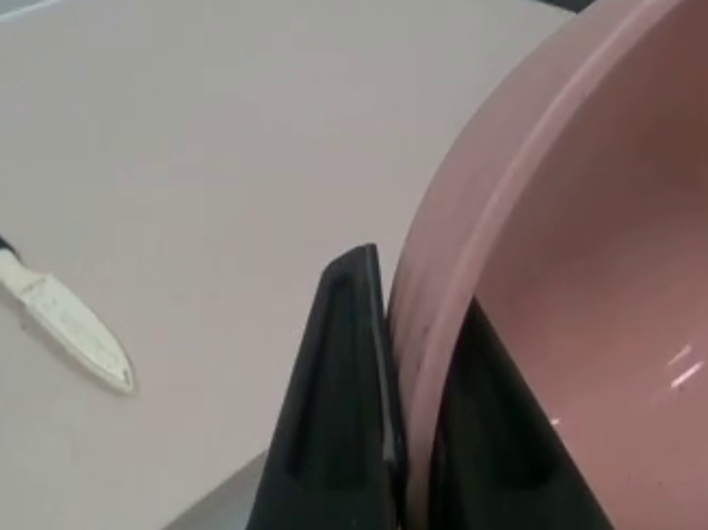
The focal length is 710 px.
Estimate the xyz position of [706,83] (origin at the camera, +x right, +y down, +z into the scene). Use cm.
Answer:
(6.2, -3.2, 12.5)

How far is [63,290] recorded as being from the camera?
0.416 metres

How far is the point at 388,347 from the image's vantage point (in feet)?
0.304

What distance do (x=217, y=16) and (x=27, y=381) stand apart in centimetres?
53.4

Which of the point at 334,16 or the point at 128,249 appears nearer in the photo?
the point at 128,249

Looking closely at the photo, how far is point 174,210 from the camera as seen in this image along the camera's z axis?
0.500 metres

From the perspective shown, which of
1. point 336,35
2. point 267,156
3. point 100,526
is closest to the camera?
point 100,526

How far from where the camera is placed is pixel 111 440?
1.127 ft

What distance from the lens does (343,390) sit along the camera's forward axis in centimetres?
8.5

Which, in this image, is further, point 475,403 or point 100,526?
point 100,526

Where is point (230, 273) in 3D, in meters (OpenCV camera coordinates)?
(-0.078, 0.006, 0.446)

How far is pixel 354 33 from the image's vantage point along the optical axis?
770 millimetres

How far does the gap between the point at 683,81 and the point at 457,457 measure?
0.084 meters

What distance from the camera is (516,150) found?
79 mm

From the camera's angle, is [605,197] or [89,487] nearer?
[605,197]

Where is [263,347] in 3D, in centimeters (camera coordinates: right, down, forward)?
(-5.1, 4.7, 39.6)

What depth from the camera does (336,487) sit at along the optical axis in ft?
0.239

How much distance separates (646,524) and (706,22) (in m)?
0.097

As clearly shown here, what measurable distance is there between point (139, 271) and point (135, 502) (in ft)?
0.559

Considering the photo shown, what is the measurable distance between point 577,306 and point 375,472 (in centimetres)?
8.2

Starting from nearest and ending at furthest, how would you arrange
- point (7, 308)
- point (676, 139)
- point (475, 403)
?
point (475, 403)
point (676, 139)
point (7, 308)

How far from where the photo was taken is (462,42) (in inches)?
29.47

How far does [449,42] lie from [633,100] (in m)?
0.665
